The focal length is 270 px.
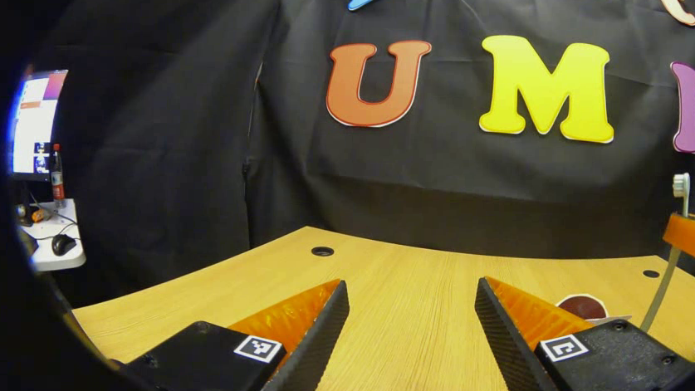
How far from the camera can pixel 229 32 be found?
559 millimetres

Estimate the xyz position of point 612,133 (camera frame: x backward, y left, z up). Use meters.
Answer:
(-0.372, -0.609, 0.159)

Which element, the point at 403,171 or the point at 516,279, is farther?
the point at 403,171

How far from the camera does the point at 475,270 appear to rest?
1.501 feet

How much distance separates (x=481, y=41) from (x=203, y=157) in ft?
2.553

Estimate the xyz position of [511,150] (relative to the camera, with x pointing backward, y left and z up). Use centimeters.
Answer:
(-49.9, -36.2, 11.2)

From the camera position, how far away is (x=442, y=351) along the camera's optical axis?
0.248 meters

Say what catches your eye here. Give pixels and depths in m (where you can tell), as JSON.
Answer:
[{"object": "dark round disc", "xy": [582, 305]}, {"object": "bench", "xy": [402, 335], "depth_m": 0.286}]

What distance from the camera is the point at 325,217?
2.362 feet

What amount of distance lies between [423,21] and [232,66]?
0.543m

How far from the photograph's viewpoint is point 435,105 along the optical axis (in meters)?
0.564

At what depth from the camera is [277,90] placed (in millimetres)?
685

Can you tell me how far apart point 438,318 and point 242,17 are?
3.020 feet

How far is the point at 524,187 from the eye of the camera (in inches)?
19.57

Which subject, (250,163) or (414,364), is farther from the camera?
(250,163)

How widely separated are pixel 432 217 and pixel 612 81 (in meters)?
0.629

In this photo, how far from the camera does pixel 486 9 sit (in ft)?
1.526
